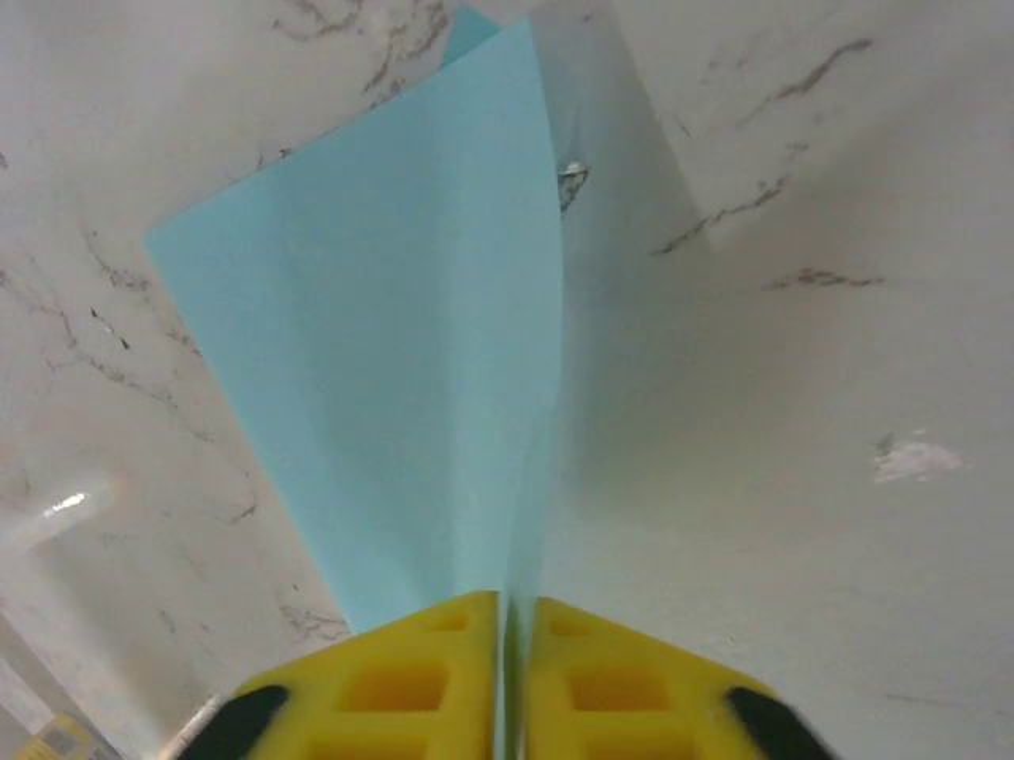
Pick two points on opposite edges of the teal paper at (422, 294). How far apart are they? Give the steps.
Real size ≈ 7.0 cm
Opposite edges: (334, 131), (542, 515)
Size in pixels = √((542 - 334)² + (515 - 131)²) = 437 px
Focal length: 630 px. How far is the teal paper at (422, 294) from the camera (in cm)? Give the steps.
Depth = focal length · real size / size in pixels = 630 · 7.0 / 437 = 10.1 cm
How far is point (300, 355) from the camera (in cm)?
11.6
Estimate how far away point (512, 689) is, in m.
0.08
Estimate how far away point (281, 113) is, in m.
0.09
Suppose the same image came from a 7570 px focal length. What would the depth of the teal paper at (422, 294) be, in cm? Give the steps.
Depth = focal length · real size / size in pixels = 7570 · 7.0 / 437 = 121.3 cm
